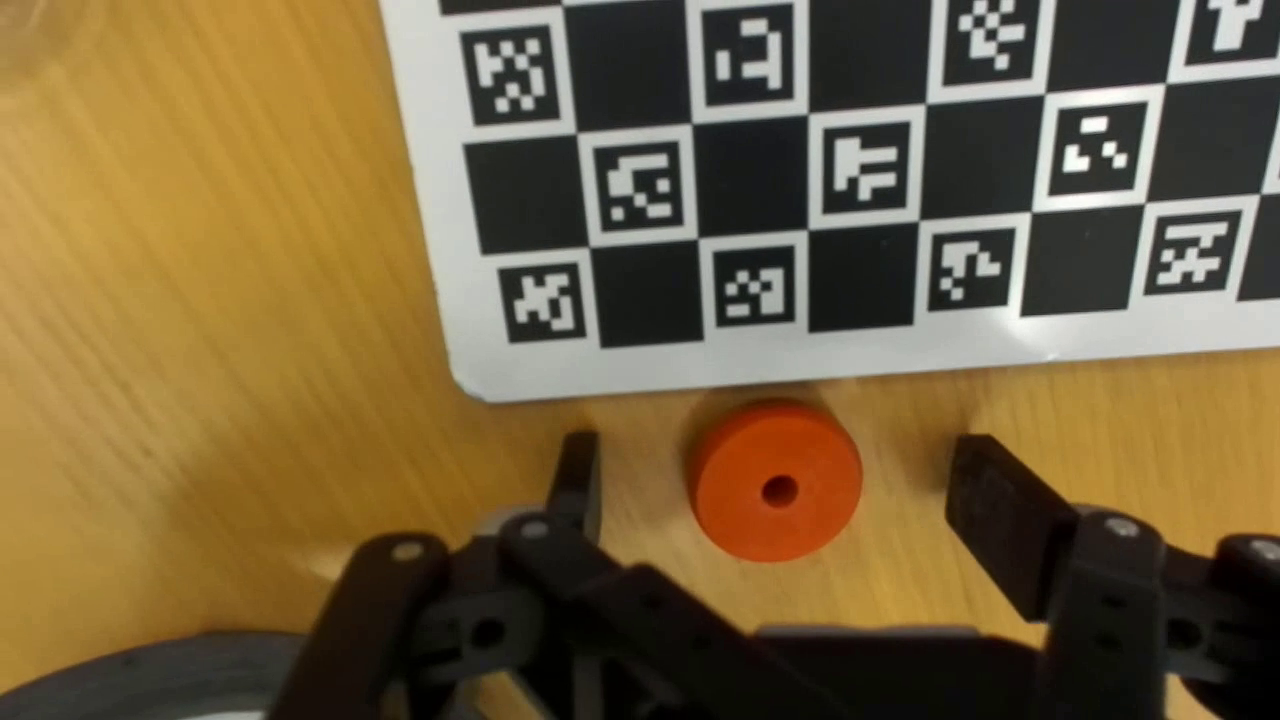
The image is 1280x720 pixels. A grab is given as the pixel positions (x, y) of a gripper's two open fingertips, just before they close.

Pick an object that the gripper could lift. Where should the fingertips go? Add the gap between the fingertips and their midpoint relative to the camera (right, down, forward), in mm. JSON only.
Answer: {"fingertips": [[646, 523], [895, 417]], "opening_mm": 59, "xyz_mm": [28, 24, 162]}

